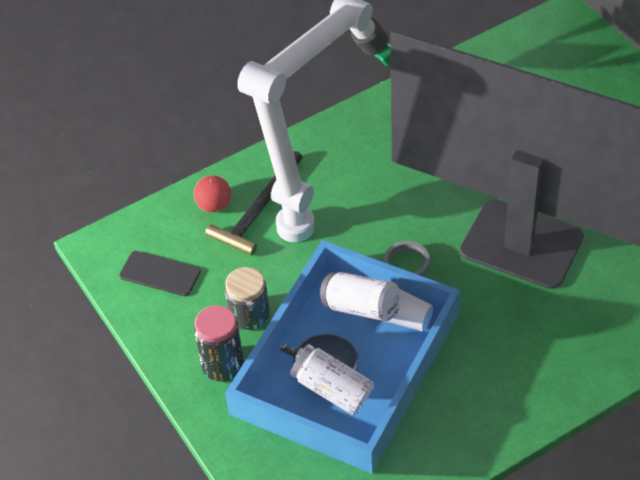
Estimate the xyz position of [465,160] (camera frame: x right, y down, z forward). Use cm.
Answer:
(28.7, -15.7, 286.1)

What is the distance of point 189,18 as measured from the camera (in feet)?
14.884

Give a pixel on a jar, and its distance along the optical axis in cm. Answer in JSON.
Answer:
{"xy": [361, 296], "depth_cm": 274.2}

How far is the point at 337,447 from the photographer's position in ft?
8.685

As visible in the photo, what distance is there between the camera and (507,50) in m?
3.336

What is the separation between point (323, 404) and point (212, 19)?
81.33 inches

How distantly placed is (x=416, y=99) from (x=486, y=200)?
1.182 ft

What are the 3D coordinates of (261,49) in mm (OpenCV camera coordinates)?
(-179, -582, 4434)

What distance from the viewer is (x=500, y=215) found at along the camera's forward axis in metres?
3.016

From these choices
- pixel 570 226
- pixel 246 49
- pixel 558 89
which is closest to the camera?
pixel 558 89

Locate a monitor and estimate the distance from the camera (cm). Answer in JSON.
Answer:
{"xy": [517, 154], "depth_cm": 275.9}

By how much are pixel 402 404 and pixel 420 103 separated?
579 mm

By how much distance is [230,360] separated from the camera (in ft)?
9.018

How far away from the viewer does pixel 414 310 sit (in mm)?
2802

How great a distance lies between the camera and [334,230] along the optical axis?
9.922 feet

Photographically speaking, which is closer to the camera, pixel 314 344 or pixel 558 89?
pixel 558 89

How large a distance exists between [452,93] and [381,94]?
543 millimetres

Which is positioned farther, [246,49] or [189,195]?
[246,49]

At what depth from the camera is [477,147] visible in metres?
2.816
